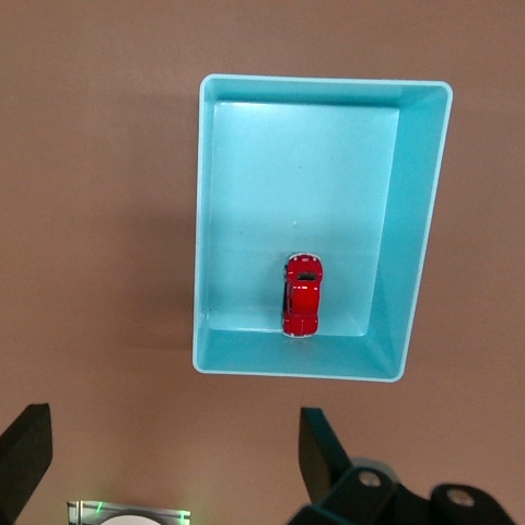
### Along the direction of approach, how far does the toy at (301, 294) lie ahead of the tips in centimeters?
35.3 centimeters along the approach axis.

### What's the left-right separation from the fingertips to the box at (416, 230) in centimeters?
23.6 centimeters to the right to line up with the box at (416, 230).

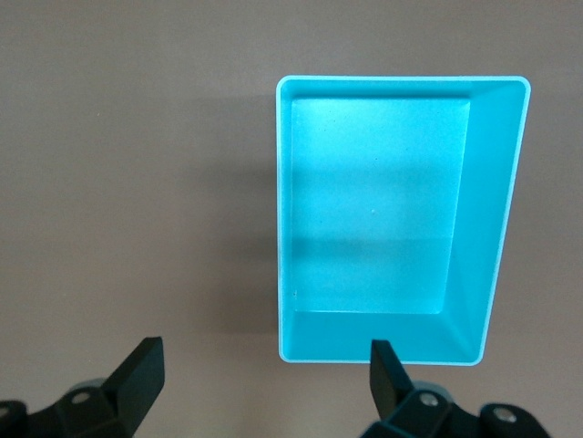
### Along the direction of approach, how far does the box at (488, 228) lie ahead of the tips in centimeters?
22.9 centimeters along the approach axis.

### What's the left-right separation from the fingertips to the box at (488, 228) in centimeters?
23.0 centimeters to the right to line up with the box at (488, 228).

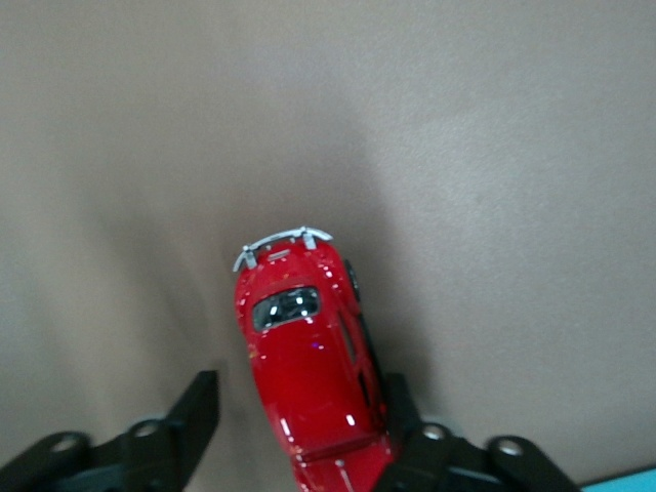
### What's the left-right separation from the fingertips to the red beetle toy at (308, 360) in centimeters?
0.3 centimeters to the right to line up with the red beetle toy at (308, 360).

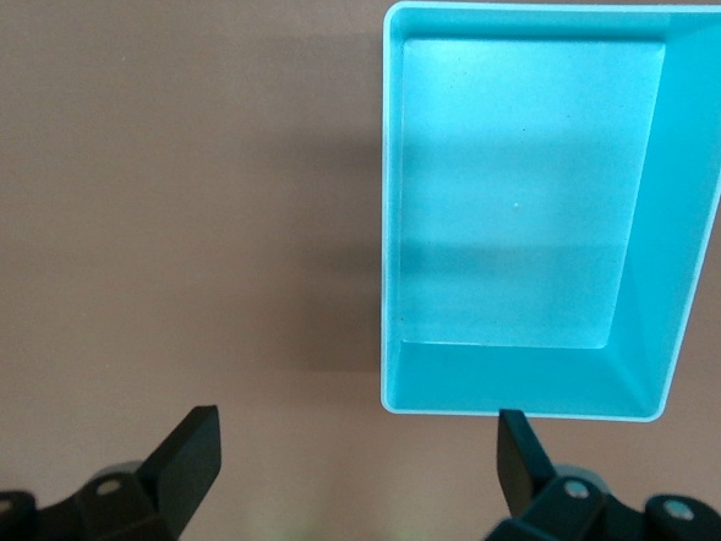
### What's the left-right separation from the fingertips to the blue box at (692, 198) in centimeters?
24.0 centimeters to the right to line up with the blue box at (692, 198).

